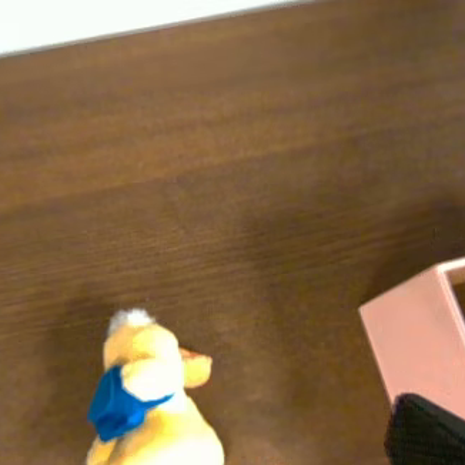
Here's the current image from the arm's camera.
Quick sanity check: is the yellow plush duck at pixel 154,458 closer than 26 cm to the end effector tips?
yes
